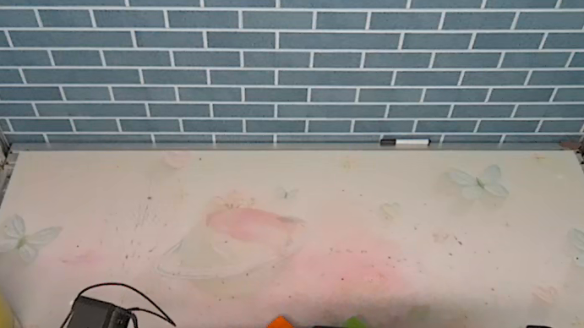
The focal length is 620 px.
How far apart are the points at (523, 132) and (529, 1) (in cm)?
31.2
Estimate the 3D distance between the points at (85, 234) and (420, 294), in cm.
58.7
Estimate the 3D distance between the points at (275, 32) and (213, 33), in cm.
10.8
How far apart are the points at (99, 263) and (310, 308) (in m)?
0.368
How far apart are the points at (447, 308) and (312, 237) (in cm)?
25.8
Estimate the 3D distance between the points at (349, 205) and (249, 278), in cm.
24.4
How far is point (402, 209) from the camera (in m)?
1.147
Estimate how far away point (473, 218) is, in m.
1.145
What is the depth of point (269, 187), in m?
1.180
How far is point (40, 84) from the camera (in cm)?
115.3
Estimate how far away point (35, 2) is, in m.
1.022
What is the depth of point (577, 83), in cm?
116.5
